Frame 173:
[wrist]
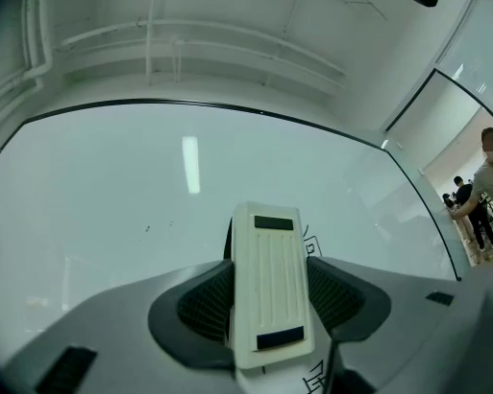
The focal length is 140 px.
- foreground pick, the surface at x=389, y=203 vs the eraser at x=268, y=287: The eraser at x=268, y=287.
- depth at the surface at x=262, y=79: 1566 mm.
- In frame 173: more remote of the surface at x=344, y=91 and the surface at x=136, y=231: The surface at x=344, y=91.
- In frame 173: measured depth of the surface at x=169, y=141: 175 mm.
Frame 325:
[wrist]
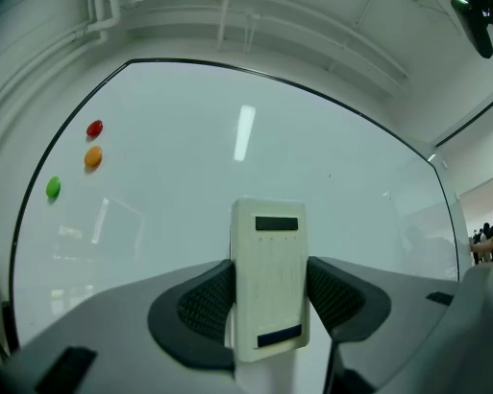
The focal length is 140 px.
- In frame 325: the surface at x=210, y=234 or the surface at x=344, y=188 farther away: The surface at x=344, y=188.
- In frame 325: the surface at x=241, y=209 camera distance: 95 mm.
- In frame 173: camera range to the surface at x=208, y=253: 116 mm.
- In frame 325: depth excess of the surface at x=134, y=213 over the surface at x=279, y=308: 64 mm.
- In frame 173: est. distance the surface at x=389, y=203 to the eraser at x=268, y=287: 312 mm.
